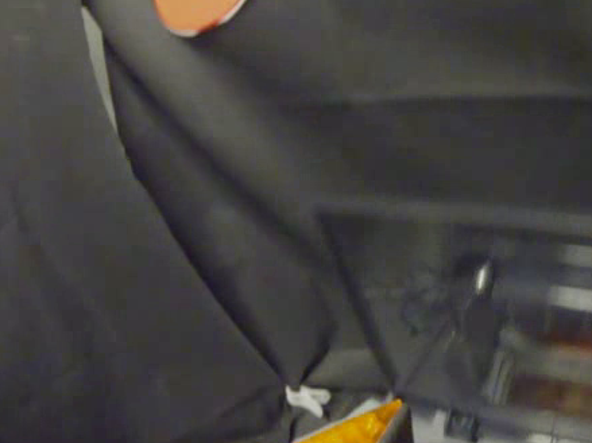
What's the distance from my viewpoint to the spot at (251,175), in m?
The camera is 0.779 meters from the spot at (251,175).
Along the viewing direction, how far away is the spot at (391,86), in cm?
Approximately 50.1 centimeters.
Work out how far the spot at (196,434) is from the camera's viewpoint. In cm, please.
Roughly 103.5 centimeters from the viewpoint.
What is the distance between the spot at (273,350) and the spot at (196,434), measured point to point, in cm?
My estimate is 37.4 centimeters.
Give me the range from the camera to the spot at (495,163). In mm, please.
Approximately 479 millimeters.
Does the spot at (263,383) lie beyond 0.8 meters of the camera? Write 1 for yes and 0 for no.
1
